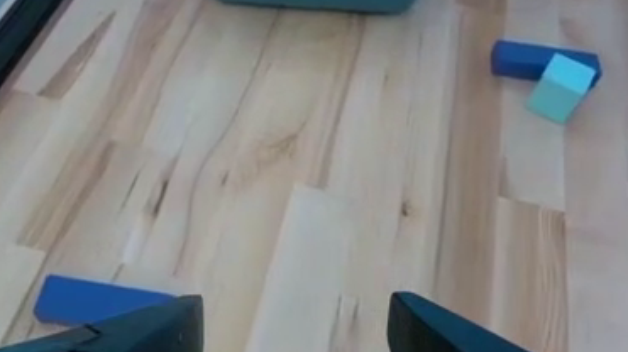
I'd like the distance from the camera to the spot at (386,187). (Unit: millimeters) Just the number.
372

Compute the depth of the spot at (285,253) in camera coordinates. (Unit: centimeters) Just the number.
33.3

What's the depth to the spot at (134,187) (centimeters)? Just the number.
34.7

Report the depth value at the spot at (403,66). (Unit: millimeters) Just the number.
443

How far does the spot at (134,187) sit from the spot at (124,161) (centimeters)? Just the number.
2.3

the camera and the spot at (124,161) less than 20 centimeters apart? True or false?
false

